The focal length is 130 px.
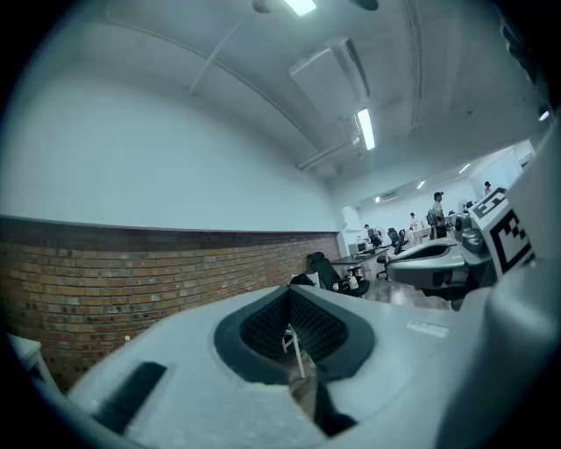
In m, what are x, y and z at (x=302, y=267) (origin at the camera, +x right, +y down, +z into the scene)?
(0.300, 0.691, 2.005)

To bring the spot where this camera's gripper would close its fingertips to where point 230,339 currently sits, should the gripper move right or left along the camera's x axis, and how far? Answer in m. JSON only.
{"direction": "left", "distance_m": 0.031}

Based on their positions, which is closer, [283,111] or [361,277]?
[283,111]

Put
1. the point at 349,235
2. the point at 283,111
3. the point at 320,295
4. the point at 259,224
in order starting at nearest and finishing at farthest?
the point at 320,295, the point at 259,224, the point at 283,111, the point at 349,235

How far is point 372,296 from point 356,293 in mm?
1021

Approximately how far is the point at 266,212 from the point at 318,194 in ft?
6.172

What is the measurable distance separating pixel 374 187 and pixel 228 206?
358.2 cm

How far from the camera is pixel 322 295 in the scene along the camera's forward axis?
8.6 centimetres

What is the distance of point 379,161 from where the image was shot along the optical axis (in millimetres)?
2935

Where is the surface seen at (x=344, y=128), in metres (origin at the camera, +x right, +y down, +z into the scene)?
(1.145, -1.772, 2.041)

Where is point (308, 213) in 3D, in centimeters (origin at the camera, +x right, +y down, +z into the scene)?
(43.4, -16.9, 232.4)

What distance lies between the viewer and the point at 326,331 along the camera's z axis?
0.201ft

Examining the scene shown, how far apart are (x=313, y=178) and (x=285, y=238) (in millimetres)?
1885

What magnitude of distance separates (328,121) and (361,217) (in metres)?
5.609

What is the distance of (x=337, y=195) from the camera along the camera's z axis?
12.080 ft

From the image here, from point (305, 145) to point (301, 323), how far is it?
289.0 cm

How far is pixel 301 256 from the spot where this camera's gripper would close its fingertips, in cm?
200.8

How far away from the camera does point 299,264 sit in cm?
195.0

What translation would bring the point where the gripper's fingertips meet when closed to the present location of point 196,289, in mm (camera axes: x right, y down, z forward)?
(-686, 469, 752)

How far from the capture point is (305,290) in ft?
0.316

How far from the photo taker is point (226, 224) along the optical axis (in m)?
1.090

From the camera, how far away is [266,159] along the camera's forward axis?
1.788m

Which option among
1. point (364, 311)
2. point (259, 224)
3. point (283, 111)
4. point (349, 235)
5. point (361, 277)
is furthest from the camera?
point (349, 235)

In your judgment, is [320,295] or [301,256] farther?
[301,256]

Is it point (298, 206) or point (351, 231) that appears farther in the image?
point (351, 231)

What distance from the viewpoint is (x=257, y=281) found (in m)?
1.318

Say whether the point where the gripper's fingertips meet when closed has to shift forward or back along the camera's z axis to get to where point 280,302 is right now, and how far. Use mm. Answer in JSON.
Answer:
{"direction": "back", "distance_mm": 20}
